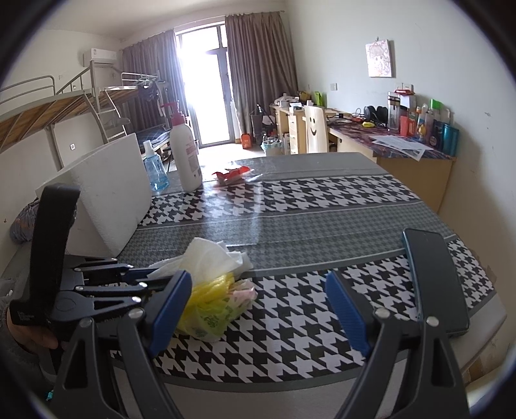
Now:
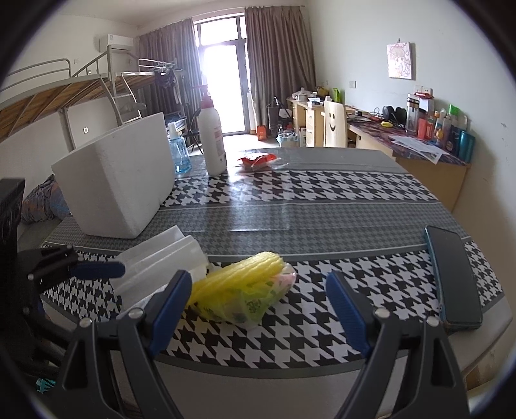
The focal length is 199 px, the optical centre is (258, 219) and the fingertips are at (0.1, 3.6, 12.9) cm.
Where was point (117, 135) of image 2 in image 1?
[90, 161]
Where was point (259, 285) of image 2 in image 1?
[217, 301]
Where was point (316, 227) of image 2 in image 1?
[285, 240]
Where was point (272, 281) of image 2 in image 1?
[229, 297]
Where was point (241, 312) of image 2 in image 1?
[199, 330]
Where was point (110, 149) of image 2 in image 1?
[85, 175]
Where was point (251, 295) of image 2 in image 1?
[207, 311]
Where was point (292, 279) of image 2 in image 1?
[251, 295]
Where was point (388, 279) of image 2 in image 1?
[359, 290]
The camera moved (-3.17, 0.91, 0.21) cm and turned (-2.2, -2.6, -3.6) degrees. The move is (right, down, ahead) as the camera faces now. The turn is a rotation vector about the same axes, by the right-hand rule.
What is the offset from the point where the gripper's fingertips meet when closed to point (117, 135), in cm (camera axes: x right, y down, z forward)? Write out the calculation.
Match in image 1: (90, 161)
Lens distortion: too large to triangulate
Depth ~ 19.9 cm
Right of the camera ~ -19.0 cm
Down from the camera ~ -11.3 cm
Offset = (right, down, depth) - fingertips = (-19.0, -11.3, 19.9) - (0.1, 3.6, 12.9) = (-19.1, -14.9, 7.0) cm
Between the fingers? no
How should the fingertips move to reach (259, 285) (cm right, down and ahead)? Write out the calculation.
Match in image 1: (217, 301)
Lens distortion: too large to triangulate
Depth ~ 14.4 cm
Right of the camera = (x - centre x) * depth / focal length = (259 - 258) * 14.4 / 199 = 0.1 cm
Down from the camera = (y - centre y) * depth / focal length = (285 - 219) * 14.4 / 199 = 4.8 cm
Offset = (right, down, depth) - fingertips = (0.1, 4.8, 14.4) - (0.1, 3.6, 12.9) = (0.0, 1.2, 1.5) cm
Between the fingers? maybe
